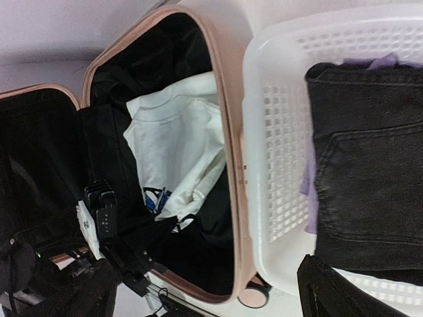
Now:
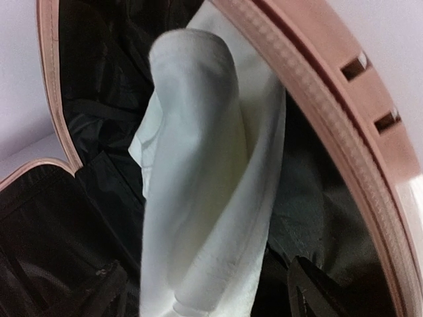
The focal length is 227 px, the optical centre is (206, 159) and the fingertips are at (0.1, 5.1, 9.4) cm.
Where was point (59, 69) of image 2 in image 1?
[125, 47]
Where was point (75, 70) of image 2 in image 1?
[131, 52]
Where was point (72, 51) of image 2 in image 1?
[140, 44]
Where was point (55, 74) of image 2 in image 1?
[118, 49]
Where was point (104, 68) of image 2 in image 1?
[149, 59]
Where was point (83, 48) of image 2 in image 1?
[147, 45]
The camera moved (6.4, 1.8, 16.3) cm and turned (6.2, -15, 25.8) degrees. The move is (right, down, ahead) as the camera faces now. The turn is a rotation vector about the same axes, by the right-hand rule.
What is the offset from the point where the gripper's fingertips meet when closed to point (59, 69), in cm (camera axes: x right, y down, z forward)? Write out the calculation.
Same point in image 1: (125, 47)
Lens distortion: too large to triangulate
Depth by eye ≈ 20.8 cm
Right of the camera ≈ -16.9 cm
Down from the camera ≈ -10.3 cm
From the fingertips = (right, down, depth) - fingertips = (-16.9, -10.3, 20.8) - (0.1, 5.1, 9.4) = (-17.0, -15.4, 11.4) cm
Between the fingers? no
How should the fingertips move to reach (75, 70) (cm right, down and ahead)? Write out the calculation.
Same point in image 1: (131, 52)
Lens distortion: too large to triangulate
Depth by eye ≈ 22.8 cm
Right of the camera ≈ -15.9 cm
Down from the camera ≈ -10.7 cm
From the fingertips = (right, down, depth) - fingertips = (-15.9, -10.7, 22.8) - (0.1, 5.1, 9.4) = (-16.0, -15.8, 13.4) cm
Between the fingers? no
